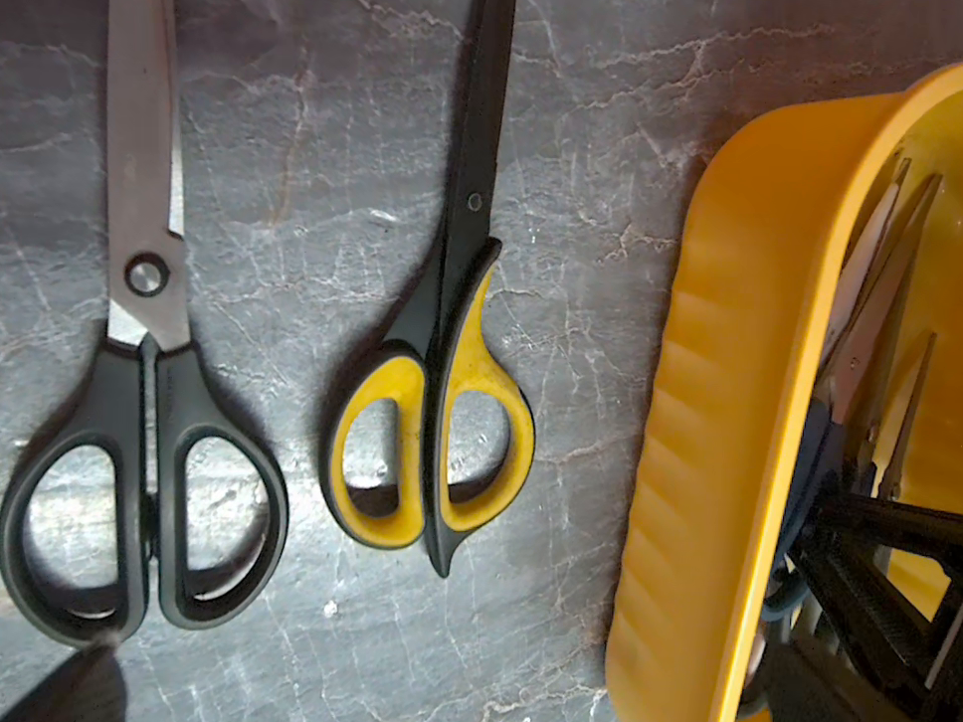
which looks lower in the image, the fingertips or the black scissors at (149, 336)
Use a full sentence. The fingertips are lower in the image.
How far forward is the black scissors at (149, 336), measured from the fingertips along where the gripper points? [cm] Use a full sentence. In the pointing direction, the distance still to close between the jaws and the black scissors at (149, 336) is 8.0 centimetres.
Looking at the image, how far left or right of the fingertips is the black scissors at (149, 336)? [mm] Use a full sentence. The lateral offset of the black scissors at (149, 336) from the gripper fingertips is 72 millimetres left.
